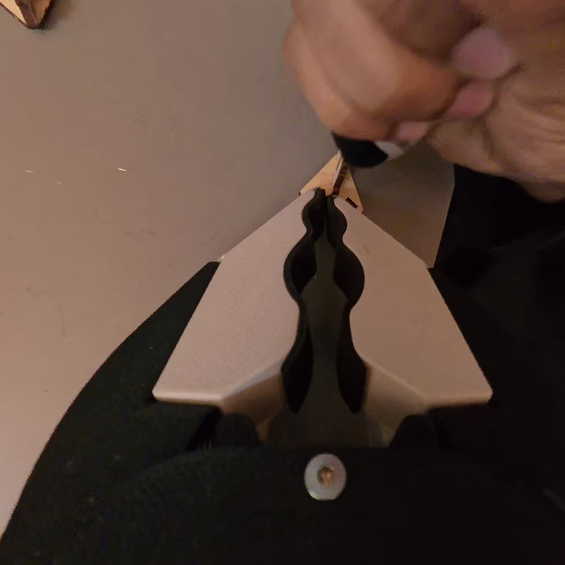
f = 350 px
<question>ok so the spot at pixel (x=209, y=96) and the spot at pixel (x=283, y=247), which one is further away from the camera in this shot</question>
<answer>the spot at pixel (x=209, y=96)</answer>
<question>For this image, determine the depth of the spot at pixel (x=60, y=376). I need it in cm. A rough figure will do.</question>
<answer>about 13 centimeters</answer>
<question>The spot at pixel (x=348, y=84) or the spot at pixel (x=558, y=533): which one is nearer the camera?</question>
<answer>the spot at pixel (x=558, y=533)</answer>
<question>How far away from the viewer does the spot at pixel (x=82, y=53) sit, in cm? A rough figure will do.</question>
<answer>about 14 centimeters</answer>
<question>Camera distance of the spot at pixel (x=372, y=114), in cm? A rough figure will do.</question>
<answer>about 7 centimeters</answer>
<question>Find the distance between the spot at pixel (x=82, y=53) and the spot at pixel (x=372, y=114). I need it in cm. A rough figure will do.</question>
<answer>about 13 centimeters</answer>
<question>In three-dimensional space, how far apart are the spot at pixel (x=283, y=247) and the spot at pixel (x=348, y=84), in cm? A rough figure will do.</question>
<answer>about 5 centimeters</answer>
